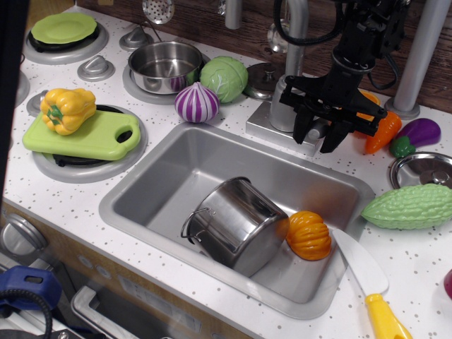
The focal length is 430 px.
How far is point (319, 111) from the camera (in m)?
0.434
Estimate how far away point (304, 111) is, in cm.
42.8
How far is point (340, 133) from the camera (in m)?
0.433
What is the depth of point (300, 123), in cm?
44.1
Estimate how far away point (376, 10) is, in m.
0.304
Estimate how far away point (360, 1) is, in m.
0.273
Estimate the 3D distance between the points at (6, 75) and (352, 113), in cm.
35.4
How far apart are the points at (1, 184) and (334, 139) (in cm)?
35.2
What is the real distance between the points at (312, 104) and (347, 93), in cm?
3.9
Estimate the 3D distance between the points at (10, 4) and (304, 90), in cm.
33.1
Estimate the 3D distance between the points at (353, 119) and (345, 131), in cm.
1.3
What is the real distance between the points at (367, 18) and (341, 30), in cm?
2.4
